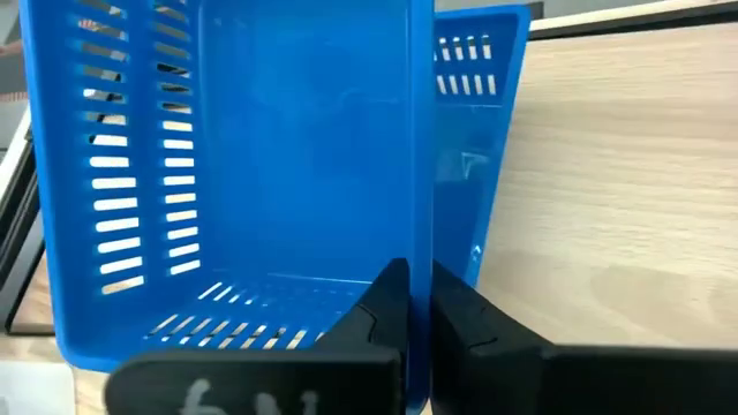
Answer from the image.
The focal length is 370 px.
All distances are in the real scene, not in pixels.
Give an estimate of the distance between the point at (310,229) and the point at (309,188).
Looks like 0.7 inches.

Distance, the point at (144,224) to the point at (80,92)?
That's roughly 2.1 inches.

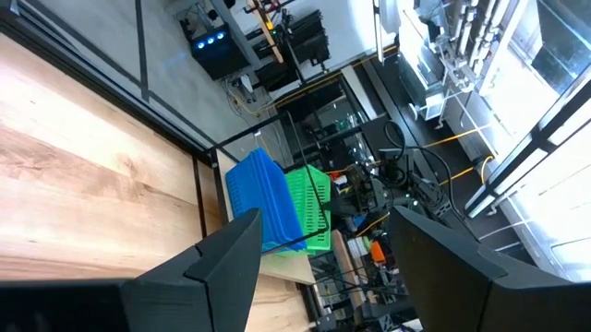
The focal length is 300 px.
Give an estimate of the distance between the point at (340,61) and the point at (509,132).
Looks like 101.0 inches.

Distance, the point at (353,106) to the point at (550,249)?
That's roughly 125.0 inches.

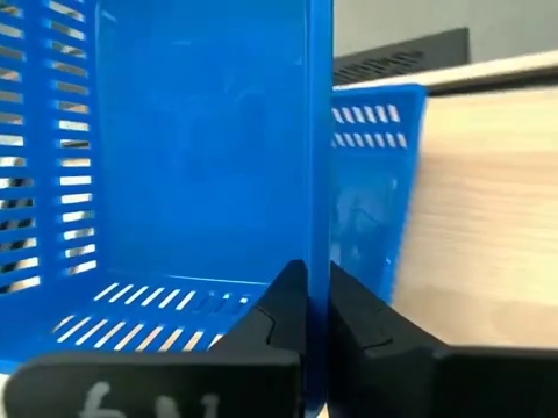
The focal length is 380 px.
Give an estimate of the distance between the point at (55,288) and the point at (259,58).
Looks like 5.0 inches.

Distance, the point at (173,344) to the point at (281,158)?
That's roughly 3.3 inches.

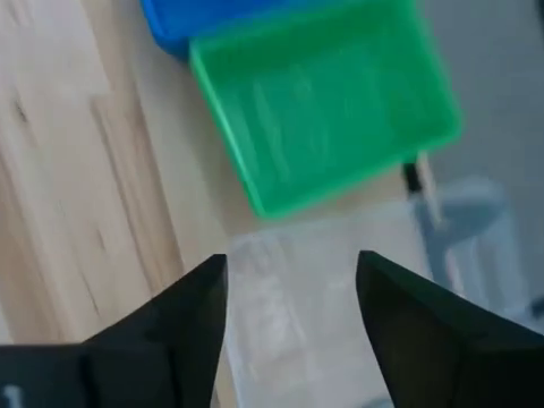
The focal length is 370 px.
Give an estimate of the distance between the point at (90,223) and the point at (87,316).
Looks like 3.0 inches.

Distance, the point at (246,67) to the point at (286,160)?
That's roughly 2.7 inches.

